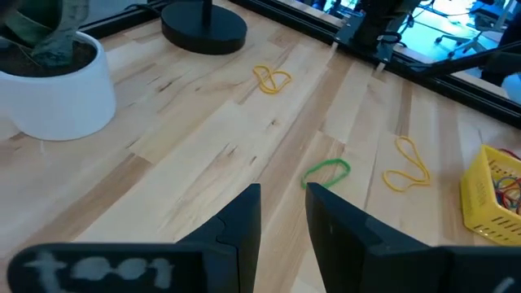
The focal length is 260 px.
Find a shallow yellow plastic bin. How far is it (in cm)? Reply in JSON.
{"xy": [494, 222], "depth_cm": 28.8}
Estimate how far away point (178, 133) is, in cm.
31.7
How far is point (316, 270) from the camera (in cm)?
24.4
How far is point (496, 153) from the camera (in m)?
0.340
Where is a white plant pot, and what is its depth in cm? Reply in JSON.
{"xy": [59, 108], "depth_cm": 24.5}
